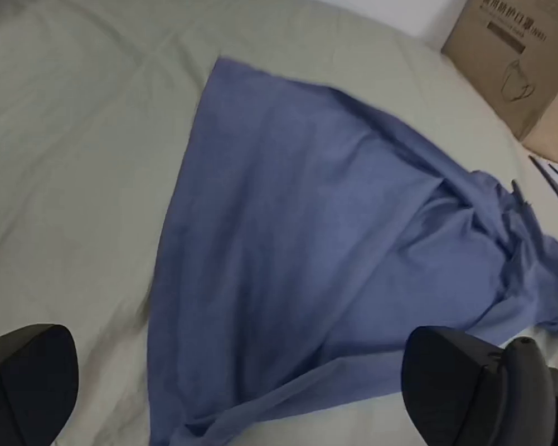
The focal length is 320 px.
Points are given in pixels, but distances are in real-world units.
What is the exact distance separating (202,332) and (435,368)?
16.7 cm

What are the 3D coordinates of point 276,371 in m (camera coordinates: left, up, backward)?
(0.000, -0.106, -0.212)

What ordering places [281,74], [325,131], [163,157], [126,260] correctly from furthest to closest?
1. [281,74]
2. [325,131]
3. [163,157]
4. [126,260]

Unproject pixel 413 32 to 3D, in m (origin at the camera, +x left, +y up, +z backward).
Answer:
(-0.549, 0.718, -1.021)

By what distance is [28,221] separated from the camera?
204mm

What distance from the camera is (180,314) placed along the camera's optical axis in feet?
0.70

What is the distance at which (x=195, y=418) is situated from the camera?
17.7cm

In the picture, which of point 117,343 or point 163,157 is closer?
point 117,343

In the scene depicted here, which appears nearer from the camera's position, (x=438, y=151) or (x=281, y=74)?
(x=438, y=151)

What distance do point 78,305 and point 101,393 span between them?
0.06m

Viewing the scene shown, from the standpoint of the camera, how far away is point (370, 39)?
2.476ft

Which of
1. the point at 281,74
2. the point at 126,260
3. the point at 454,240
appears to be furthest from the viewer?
the point at 281,74

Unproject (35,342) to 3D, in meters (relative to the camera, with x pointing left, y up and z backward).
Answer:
(0.061, -0.034, -0.063)

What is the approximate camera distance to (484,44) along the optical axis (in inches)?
32.78

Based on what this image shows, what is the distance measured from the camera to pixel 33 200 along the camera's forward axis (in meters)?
0.22

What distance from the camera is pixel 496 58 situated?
78.6cm

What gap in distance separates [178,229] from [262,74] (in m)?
0.30

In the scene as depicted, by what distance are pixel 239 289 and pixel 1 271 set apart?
18.6 cm

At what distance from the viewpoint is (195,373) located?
0.636ft

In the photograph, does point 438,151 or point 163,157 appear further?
point 438,151

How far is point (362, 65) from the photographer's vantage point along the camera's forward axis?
59.8 cm

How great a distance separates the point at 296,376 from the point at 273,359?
0.02 meters

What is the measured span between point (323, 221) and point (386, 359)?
138 mm
